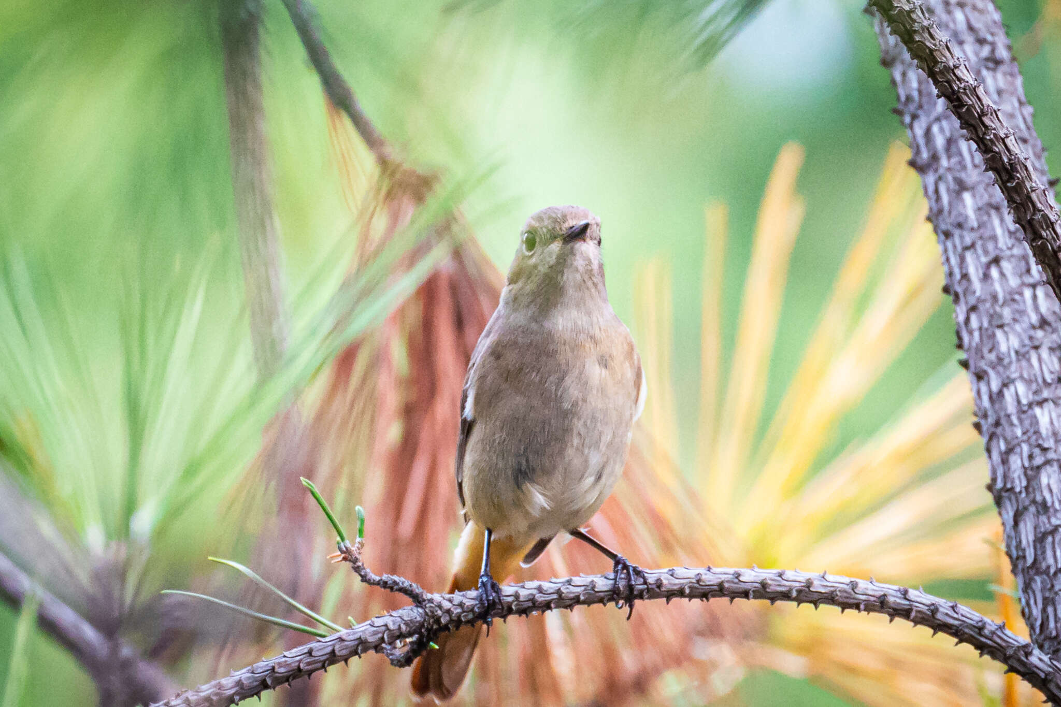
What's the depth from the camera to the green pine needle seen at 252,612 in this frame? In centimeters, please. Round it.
The camera is 30 cm from the green pine needle seen at 252,612.

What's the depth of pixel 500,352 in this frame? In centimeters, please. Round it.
The camera is 41 cm from pixel 500,352.

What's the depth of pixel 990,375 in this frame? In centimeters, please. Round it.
The camera is 38 cm from pixel 990,375.

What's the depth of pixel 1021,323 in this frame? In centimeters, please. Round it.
The camera is 38 cm from pixel 1021,323.

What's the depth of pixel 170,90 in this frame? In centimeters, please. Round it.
The camera is 44 cm from pixel 170,90.

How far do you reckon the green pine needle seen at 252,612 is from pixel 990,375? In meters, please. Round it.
That's roughly 0.25 m.

